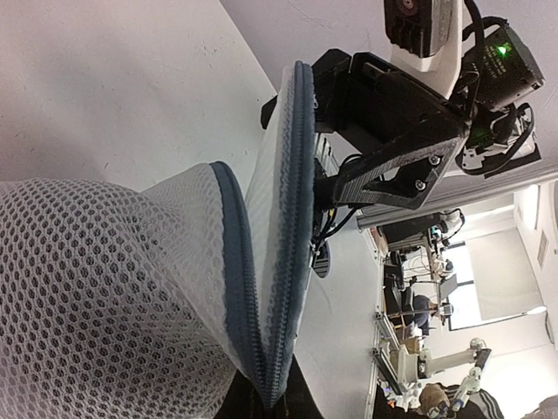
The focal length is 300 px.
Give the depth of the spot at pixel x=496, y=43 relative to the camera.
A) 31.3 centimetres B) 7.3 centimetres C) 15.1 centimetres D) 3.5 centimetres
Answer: C)
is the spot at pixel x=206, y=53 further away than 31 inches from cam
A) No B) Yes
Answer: A)
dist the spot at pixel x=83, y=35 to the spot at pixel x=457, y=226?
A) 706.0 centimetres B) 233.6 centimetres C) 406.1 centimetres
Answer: B)
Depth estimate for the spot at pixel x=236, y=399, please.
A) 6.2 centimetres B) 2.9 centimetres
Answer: A)
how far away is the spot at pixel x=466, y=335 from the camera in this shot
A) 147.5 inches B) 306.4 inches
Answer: A)
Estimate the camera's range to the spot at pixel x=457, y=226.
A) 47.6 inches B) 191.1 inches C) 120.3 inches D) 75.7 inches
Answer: D)
